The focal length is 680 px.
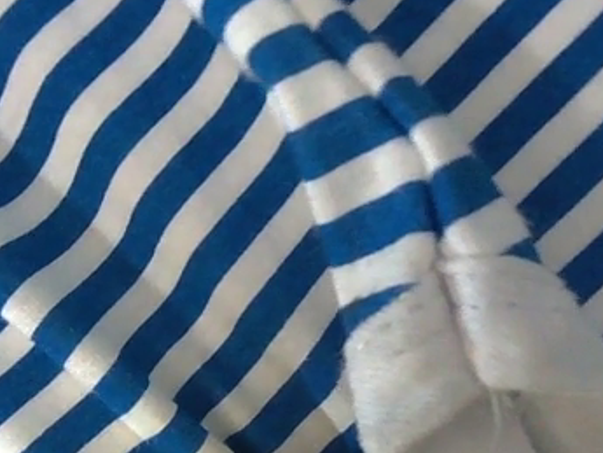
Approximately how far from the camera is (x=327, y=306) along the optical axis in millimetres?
93

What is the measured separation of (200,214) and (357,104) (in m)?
0.028

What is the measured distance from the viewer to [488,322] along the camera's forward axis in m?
0.073

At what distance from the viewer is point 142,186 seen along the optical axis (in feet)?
0.318

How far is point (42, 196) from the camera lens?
0.101m

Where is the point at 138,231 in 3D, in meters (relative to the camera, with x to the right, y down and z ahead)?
(-0.023, 0.001, 0.098)

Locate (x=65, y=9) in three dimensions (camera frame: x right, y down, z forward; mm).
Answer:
(-33, -31, 98)

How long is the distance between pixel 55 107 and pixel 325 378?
5.5cm

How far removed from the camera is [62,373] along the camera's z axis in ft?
0.329

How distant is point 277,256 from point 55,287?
0.033m

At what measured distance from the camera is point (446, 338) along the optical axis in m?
0.075

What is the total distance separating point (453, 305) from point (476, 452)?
0.017 meters

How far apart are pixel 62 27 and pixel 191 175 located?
2.9 centimetres

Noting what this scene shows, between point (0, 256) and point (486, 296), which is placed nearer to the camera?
point (486, 296)

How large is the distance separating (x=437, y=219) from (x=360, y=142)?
1.3 centimetres

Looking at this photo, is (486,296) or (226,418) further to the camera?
(226,418)

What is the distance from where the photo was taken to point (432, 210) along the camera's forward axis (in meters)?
0.078

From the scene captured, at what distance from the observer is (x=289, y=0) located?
84 mm

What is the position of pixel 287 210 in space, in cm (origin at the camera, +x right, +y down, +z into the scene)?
(-0.2, -0.2, 9.3)

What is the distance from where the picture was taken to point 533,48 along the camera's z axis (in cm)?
8.5
